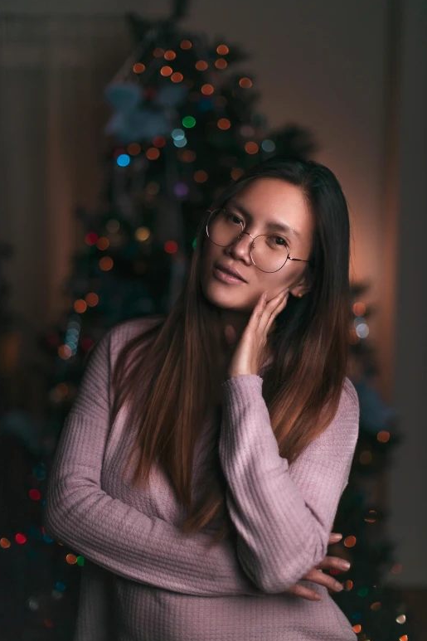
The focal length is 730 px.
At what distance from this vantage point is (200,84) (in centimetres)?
283

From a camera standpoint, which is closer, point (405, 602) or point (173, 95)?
point (173, 95)

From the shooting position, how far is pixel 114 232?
285cm

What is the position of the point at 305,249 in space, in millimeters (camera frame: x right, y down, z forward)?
(193, -150, 1525)

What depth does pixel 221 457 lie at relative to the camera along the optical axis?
4.39ft

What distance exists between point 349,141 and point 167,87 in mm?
1543

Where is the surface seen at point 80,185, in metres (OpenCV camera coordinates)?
(-0.76, -0.78, 4.17)

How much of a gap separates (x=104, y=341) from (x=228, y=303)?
33cm

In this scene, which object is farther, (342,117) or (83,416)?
(342,117)

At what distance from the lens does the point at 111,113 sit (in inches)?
162

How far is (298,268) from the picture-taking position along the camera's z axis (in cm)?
154

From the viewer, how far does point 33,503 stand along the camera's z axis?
294cm

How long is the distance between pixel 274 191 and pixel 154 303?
56.2 inches

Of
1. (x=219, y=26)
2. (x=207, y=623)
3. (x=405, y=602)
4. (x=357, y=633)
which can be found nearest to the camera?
(x=207, y=623)

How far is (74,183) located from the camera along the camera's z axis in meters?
4.17

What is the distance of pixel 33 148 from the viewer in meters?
4.14

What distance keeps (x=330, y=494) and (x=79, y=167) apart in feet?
10.6

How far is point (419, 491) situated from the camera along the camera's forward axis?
3.88m

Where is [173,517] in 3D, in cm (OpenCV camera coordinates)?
(-8, 38, 142)

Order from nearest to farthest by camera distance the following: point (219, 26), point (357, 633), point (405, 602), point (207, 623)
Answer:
point (207, 623)
point (357, 633)
point (405, 602)
point (219, 26)

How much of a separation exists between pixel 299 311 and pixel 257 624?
65cm

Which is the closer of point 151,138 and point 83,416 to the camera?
point 83,416

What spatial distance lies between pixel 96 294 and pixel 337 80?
2016 mm
